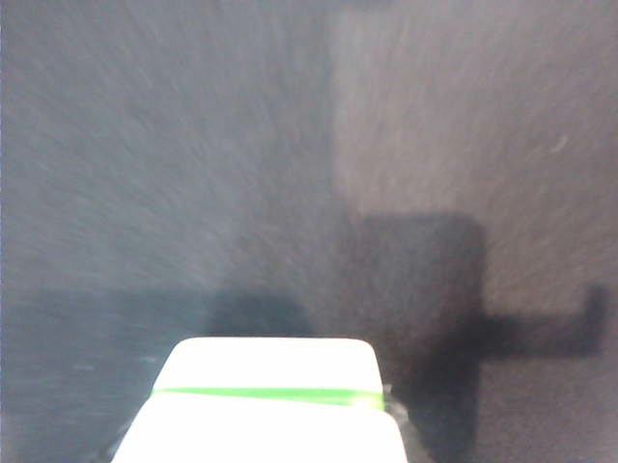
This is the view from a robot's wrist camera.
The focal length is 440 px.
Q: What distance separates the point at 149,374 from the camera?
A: 10.3 centimeters
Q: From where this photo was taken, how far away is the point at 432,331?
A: 10.4 centimeters
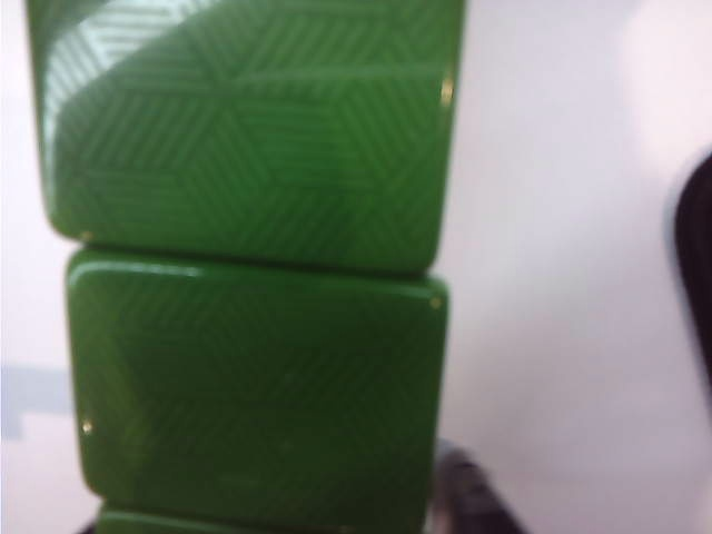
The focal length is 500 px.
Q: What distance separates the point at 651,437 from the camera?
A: 10.1 centimeters
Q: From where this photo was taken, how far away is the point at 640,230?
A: 9.2 centimeters
